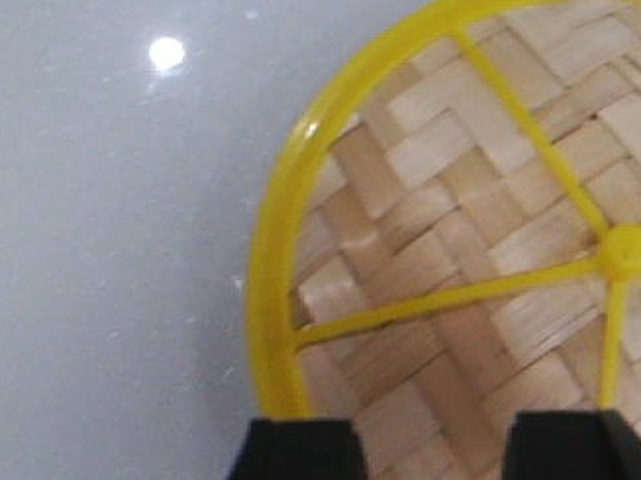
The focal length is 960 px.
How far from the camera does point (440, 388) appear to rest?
26.9 centimetres

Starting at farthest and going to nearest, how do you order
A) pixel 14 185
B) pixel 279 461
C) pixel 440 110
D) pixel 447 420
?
pixel 14 185
pixel 440 110
pixel 447 420
pixel 279 461

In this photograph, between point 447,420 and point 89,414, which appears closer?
point 447,420

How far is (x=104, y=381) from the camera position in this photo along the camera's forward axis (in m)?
0.311

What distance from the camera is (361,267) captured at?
28.8cm

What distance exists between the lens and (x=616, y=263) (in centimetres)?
26.4

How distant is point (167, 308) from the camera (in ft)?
1.039

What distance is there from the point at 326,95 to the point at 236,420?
0.352 ft

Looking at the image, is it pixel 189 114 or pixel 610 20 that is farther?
pixel 189 114

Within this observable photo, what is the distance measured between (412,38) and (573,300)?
106 mm

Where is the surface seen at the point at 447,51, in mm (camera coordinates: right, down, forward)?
(41, -61, 311)

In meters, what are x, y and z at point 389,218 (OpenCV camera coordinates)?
(0.021, -0.007, 0.291)

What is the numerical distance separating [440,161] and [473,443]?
3.36 inches

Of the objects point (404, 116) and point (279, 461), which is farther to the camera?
point (404, 116)

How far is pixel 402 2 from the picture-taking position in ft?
1.132

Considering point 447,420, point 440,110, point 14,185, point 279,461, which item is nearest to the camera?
point 279,461

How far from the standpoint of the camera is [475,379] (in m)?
0.267

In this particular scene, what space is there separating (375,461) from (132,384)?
0.085m

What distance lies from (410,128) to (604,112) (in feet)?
0.198

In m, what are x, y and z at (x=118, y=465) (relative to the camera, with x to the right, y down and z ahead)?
(-0.060, 0.068, 0.303)

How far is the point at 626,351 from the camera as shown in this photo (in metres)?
0.263

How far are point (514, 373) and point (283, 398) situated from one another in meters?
0.068

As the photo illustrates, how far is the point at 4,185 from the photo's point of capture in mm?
334
